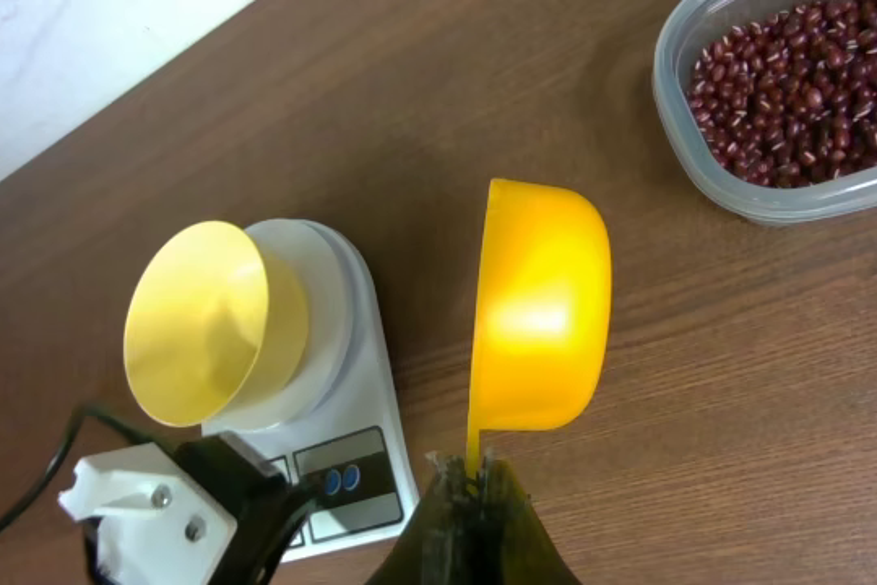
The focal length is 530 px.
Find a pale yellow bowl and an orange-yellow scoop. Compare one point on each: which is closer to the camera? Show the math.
Pale yellow bowl: at (215, 340), depth ≈ 34.9 cm
Orange-yellow scoop: at (543, 290), depth ≈ 9.4 cm
Compare the depths: 9.4 < 34.9
Closer to the camera: orange-yellow scoop
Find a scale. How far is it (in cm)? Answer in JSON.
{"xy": [336, 441], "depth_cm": 31.7}
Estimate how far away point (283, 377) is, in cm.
30.7
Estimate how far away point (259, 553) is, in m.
0.23
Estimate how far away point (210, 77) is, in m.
0.50
